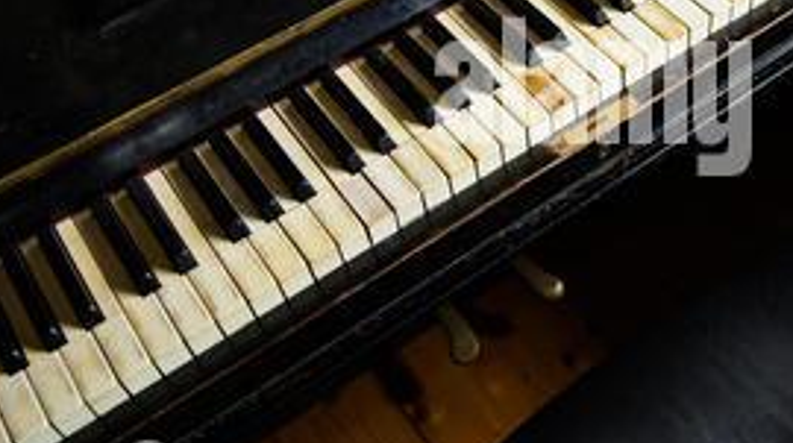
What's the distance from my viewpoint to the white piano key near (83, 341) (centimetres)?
96.6 cm
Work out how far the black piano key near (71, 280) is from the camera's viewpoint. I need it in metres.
0.978 m
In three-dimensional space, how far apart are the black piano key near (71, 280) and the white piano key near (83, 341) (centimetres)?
4.7 cm
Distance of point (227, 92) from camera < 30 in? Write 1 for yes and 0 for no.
0
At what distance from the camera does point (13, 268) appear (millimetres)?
986 mm
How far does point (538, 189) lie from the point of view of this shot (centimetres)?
111.3 cm
